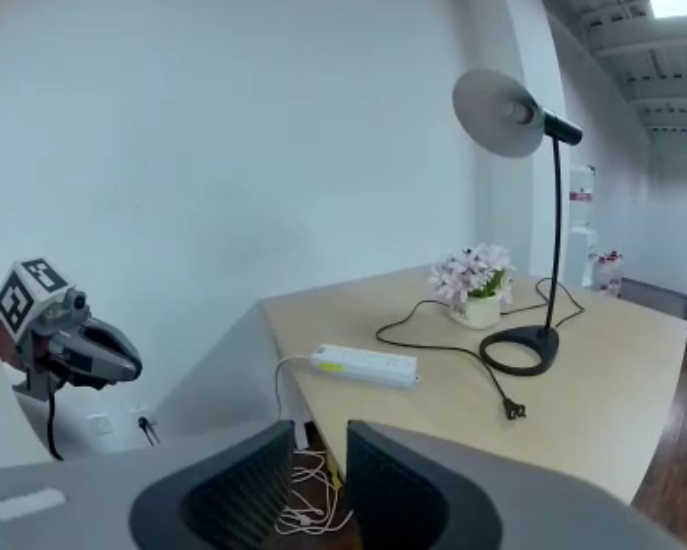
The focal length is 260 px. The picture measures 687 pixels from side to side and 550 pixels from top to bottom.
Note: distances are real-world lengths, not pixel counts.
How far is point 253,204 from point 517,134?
769mm

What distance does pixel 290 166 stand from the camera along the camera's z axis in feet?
2.923

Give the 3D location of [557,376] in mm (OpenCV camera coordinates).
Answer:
(406, 182, 409)

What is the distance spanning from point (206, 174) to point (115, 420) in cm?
104.1

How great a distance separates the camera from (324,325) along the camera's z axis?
0.710 meters

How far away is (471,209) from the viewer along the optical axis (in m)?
1.239

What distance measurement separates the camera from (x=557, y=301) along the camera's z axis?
27.97 inches

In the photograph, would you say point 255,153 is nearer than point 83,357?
No

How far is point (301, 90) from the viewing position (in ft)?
2.794

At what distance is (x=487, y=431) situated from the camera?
1.057 ft

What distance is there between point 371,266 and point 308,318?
42.3 centimetres

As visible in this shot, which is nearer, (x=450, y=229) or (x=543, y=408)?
(x=543, y=408)

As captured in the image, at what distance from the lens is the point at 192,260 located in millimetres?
816

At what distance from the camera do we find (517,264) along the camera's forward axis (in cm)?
119.6

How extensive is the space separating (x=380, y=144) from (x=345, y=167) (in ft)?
0.600

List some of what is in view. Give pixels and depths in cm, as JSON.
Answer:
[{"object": "strip", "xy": [364, 362], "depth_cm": 46.8}, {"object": "plug", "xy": [513, 412], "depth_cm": 33.2}]

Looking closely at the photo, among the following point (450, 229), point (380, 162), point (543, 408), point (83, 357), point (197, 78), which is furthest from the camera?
point (450, 229)

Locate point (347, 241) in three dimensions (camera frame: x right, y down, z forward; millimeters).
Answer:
(14, -129, 1022)
